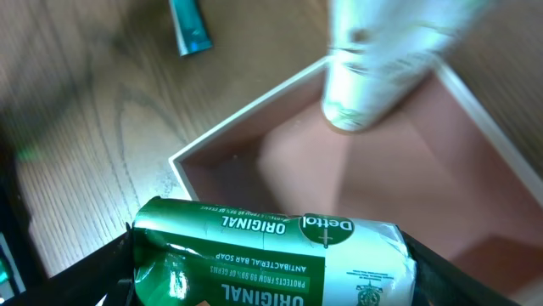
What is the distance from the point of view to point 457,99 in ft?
0.585

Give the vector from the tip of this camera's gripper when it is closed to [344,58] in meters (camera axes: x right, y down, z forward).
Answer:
(0.033, -0.076, 0.025)

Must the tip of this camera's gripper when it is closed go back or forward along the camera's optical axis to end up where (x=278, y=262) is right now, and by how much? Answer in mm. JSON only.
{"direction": "back", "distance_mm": 25}

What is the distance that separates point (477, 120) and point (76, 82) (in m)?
0.381

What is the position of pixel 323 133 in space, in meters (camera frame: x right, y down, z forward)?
(0.054, -0.018, 0.270)

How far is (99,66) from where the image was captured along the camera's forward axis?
308 mm

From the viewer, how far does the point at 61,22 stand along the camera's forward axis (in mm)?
321

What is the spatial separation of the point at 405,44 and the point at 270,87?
0.179m

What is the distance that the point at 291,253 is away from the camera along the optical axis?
0.070 metres

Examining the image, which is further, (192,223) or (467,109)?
(467,109)

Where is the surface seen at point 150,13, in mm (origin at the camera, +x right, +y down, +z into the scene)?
(-134, -157, 309)

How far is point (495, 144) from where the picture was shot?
0.172 metres

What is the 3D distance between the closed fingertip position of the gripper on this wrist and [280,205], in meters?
0.174

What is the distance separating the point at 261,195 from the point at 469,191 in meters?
0.184

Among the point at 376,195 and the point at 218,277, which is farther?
the point at 376,195

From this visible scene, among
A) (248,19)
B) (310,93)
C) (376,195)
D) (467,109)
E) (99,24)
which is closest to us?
(467,109)

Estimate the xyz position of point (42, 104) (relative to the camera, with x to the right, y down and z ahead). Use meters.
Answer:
(-0.258, -0.053, 0.311)

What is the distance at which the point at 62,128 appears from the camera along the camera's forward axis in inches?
12.00

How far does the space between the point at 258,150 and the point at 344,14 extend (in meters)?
0.188

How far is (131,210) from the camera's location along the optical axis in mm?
285

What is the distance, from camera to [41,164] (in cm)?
30.3

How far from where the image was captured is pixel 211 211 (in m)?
0.080

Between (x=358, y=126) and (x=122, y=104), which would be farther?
(x=122, y=104)

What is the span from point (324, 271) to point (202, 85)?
25.9 centimetres

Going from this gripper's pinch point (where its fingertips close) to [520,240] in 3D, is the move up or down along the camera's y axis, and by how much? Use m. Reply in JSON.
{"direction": "down", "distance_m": 0.030}

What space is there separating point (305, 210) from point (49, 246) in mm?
274

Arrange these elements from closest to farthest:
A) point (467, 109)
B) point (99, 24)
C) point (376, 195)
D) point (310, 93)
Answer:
point (467, 109), point (310, 93), point (376, 195), point (99, 24)
